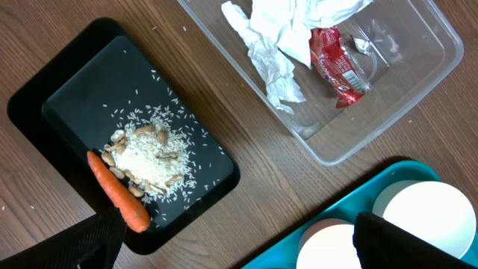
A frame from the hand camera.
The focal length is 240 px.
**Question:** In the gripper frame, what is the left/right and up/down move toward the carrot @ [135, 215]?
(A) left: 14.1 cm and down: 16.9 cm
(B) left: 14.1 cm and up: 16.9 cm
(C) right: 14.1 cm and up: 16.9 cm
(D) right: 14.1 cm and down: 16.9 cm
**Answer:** (A)

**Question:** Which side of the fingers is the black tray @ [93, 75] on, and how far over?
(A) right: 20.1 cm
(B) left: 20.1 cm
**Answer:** (B)

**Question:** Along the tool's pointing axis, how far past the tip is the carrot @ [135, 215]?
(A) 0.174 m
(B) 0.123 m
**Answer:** (A)

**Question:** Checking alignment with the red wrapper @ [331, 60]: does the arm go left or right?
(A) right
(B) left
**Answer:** (A)

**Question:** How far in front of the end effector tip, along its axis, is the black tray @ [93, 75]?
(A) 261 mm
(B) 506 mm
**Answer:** (A)

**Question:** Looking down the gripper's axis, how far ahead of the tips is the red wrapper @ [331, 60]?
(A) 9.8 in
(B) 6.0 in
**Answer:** (A)

